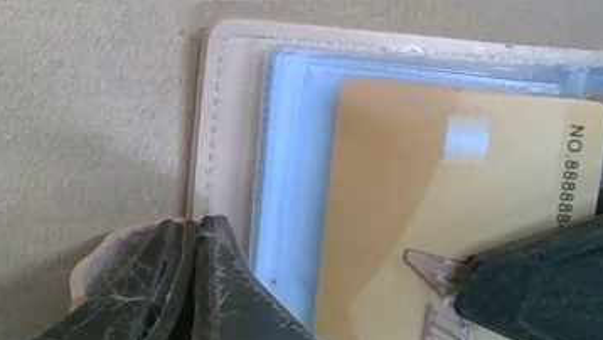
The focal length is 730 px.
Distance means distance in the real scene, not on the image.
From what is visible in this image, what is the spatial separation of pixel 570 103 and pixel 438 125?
2.8cm

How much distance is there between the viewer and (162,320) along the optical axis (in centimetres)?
9.0

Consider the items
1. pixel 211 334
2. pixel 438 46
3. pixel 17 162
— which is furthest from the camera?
pixel 438 46

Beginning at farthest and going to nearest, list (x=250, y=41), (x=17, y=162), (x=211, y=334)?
(x=250, y=41) → (x=17, y=162) → (x=211, y=334)

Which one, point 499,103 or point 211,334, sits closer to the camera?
point 211,334

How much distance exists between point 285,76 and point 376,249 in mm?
43

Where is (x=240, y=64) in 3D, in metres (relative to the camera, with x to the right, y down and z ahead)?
(-0.013, -0.023, 0.153)

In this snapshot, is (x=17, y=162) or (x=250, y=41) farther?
(x=250, y=41)

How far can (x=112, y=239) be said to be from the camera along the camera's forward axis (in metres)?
0.145

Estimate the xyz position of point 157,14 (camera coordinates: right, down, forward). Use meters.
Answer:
(-0.029, -0.031, 0.141)

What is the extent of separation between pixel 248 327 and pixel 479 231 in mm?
84

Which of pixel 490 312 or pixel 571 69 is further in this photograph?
pixel 571 69

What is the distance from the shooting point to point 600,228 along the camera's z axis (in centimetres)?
14.4

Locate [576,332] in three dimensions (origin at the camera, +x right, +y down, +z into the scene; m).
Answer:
(0.053, 0.031, 0.147)

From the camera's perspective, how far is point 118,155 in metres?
0.143

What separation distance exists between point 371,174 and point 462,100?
0.084 ft

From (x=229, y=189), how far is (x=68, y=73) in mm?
44

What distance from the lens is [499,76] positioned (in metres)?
0.189

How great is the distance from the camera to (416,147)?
0.525 feet

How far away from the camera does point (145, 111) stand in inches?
5.67

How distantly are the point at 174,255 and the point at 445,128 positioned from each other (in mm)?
72

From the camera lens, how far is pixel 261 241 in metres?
0.161

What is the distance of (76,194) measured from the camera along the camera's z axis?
5.48 inches
